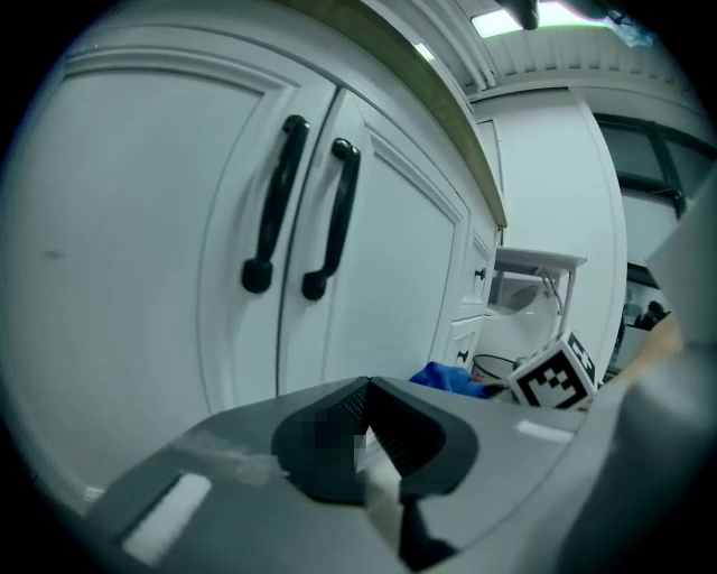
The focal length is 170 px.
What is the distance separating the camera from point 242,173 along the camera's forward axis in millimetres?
75

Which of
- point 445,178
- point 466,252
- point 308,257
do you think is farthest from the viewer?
point 466,252

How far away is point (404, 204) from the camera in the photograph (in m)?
0.17

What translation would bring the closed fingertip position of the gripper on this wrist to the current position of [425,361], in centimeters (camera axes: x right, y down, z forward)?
(9.5, 6.5, 15.9)

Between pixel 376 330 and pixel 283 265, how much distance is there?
0.11 metres

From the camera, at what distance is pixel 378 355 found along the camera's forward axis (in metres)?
0.18

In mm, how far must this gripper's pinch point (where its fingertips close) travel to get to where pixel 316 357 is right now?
50

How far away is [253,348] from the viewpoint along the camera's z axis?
97mm

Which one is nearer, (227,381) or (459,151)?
(227,381)

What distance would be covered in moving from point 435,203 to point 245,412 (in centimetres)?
27.5

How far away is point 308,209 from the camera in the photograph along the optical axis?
10.5 centimetres

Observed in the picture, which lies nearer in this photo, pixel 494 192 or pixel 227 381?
pixel 227 381

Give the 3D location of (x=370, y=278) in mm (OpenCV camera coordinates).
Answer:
(5, -13, 156)

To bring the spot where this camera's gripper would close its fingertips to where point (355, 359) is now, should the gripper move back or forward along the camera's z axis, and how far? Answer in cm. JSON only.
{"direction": "forward", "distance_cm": 5.2}

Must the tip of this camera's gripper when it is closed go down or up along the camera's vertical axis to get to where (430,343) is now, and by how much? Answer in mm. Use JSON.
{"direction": "down", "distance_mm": 33}

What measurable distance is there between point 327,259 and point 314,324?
52 mm

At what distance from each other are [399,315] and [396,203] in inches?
4.91

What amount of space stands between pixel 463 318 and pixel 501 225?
40.9 cm

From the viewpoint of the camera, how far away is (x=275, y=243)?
0.257 feet

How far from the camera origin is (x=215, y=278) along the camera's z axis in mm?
78

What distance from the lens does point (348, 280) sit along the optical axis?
138 mm

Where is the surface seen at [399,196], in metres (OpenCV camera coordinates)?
(0.036, -0.101, 0.162)

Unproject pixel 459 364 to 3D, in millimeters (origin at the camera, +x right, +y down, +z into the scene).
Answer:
(277, 211, 434)

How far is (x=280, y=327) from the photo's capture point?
0.11m

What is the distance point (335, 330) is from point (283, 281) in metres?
0.06

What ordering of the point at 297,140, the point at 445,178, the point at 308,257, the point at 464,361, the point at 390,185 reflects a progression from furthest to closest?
the point at 464,361
the point at 445,178
the point at 390,185
the point at 308,257
the point at 297,140

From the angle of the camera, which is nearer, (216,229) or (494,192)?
(216,229)
